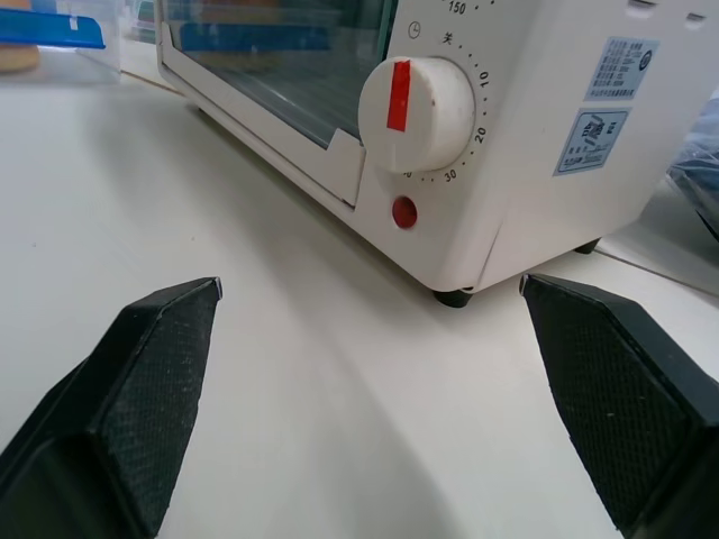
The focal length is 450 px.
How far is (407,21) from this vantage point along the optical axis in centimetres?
15.7

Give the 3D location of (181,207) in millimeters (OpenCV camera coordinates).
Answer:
(-99, -36, 254)

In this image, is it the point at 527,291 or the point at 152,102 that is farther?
the point at 152,102

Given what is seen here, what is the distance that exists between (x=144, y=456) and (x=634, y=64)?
206 millimetres

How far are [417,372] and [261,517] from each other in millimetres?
76

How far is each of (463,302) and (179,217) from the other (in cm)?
15.9

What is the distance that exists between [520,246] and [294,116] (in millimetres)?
136

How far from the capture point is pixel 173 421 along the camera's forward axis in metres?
0.07

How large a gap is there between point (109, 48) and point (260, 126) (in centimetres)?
25.3

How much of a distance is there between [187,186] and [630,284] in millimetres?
271

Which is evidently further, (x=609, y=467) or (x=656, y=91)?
(x=656, y=91)

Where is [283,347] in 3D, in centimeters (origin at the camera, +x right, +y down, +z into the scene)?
(-2.7, 3.0, 17.0)

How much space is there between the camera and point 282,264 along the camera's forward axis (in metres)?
0.22

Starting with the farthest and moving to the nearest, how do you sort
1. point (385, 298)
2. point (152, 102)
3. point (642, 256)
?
point (152, 102)
point (642, 256)
point (385, 298)

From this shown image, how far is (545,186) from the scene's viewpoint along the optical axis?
18.1cm

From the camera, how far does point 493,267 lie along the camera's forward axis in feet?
0.62

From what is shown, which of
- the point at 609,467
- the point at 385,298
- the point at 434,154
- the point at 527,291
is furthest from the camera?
the point at 385,298

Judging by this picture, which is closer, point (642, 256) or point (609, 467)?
point (609, 467)

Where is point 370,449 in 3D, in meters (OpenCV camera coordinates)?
(0.005, 0.055, 0.136)

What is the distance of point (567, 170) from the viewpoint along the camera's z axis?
0.18 meters

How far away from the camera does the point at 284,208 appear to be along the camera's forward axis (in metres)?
0.27

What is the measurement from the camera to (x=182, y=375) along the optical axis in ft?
0.26

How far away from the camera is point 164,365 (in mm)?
73
